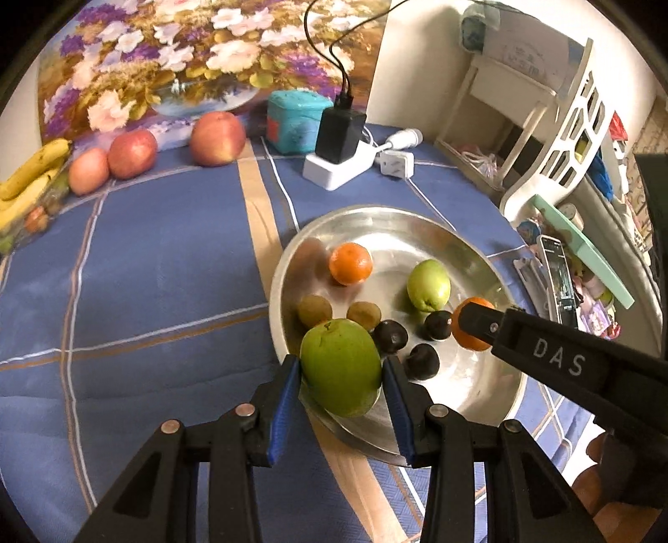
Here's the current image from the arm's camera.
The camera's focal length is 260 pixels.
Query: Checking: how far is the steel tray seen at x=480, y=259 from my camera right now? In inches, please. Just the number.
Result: 9.7
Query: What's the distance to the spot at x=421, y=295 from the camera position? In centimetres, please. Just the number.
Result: 20.5
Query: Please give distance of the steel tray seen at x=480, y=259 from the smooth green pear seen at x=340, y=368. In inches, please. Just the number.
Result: 8.6
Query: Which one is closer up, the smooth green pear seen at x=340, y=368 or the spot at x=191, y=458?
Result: spot at x=191, y=458
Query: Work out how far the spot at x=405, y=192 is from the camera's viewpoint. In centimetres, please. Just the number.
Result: 33.7
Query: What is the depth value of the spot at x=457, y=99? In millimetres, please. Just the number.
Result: 438
